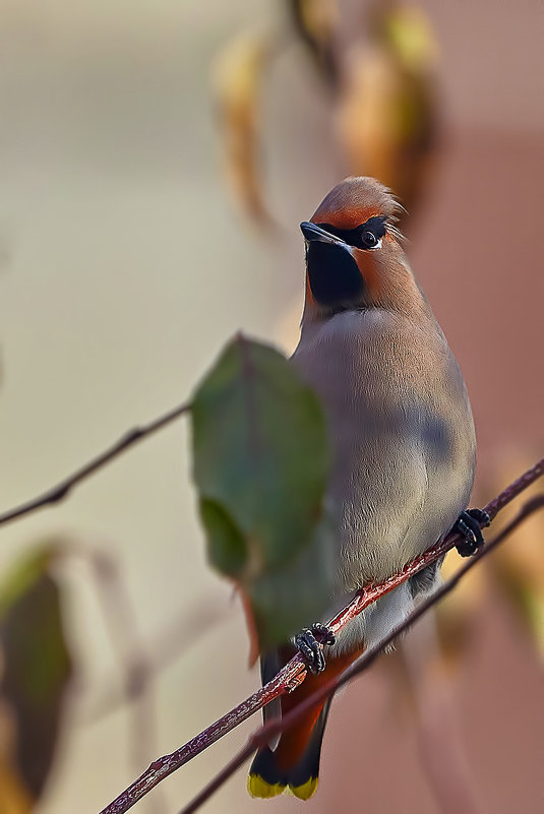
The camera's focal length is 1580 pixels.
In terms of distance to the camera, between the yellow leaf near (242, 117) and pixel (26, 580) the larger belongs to the yellow leaf near (242, 117).
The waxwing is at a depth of 0.444 m.
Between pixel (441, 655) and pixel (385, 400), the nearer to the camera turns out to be pixel (385, 400).
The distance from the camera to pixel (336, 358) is 0.454 m.
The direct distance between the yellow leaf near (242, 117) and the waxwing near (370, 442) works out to 0.111 m.
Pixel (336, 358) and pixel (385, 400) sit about 0.019 m from each other.
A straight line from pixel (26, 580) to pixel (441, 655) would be 0.229 m long.
